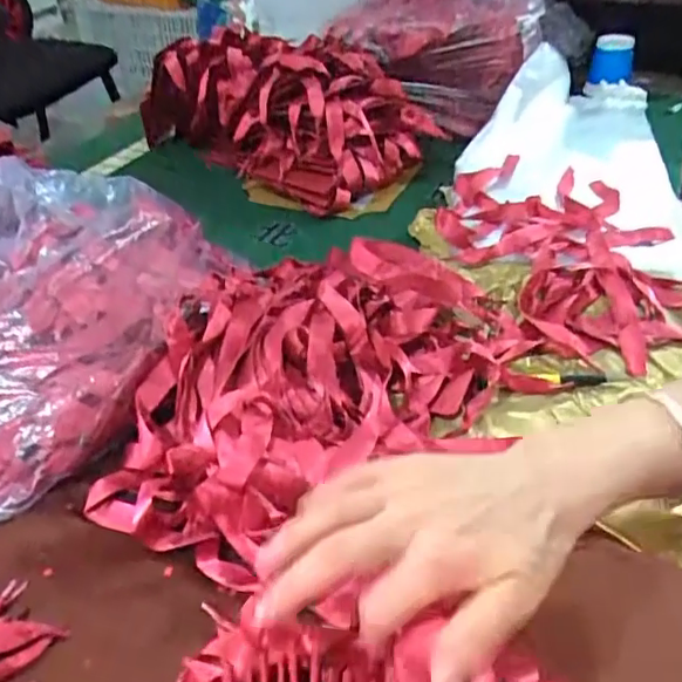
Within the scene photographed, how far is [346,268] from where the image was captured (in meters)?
0.664

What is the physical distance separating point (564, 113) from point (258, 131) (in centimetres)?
48.7

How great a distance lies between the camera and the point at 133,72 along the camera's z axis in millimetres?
2472

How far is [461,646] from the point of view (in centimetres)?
25.2

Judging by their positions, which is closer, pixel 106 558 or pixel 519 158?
pixel 106 558

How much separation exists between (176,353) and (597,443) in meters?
0.329

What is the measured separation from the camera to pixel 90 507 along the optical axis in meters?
0.494

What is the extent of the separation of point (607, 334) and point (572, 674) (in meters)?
0.318

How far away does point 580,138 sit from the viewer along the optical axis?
3.173ft

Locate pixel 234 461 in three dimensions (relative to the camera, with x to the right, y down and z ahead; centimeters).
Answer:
(-7.5, 8.4, 45.9)

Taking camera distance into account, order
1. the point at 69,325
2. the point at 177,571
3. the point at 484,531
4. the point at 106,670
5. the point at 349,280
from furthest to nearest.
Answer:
the point at 349,280 → the point at 69,325 → the point at 177,571 → the point at 106,670 → the point at 484,531

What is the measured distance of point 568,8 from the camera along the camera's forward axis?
1080 millimetres

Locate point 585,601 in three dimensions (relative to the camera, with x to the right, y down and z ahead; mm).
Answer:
(158, 168, 422)

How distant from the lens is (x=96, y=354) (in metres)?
0.523

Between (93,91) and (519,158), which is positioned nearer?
(519,158)

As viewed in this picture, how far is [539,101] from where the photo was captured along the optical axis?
941mm

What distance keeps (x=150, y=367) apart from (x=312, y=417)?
143 mm

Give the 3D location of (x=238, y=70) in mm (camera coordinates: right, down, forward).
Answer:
(-141, -370, 897)

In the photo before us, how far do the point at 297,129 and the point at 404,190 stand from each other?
0.540 ft

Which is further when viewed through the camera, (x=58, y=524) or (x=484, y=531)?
(x=58, y=524)

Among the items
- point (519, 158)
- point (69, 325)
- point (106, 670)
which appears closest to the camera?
point (106, 670)

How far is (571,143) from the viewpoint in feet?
3.165

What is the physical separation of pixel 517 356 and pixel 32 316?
0.412 m
